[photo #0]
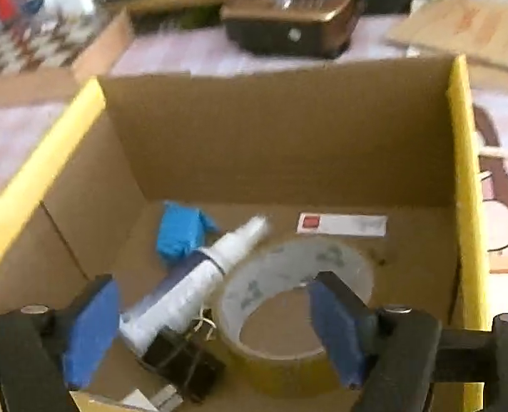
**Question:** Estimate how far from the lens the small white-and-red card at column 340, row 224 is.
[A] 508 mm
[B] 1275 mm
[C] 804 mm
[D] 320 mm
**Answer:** D

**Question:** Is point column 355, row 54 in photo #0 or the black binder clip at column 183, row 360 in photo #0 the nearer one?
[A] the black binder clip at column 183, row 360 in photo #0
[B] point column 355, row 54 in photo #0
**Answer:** A

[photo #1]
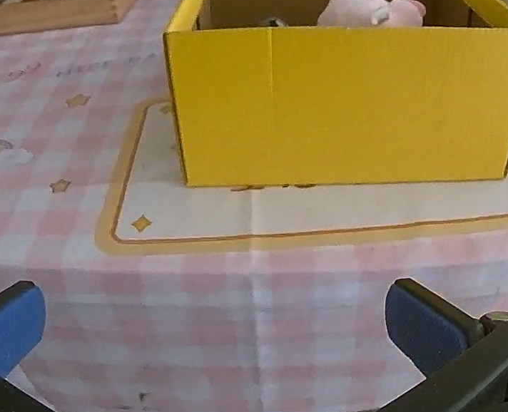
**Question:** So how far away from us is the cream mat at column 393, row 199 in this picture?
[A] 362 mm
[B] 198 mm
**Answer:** A

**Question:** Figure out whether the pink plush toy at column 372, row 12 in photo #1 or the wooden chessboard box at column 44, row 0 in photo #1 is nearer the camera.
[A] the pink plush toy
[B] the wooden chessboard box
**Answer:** A

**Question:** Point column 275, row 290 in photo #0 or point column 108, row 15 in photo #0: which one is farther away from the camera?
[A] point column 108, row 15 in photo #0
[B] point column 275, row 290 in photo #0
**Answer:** A

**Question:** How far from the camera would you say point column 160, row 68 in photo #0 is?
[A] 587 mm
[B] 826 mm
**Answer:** A

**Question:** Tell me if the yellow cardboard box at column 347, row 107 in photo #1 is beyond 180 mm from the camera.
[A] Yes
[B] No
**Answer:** A

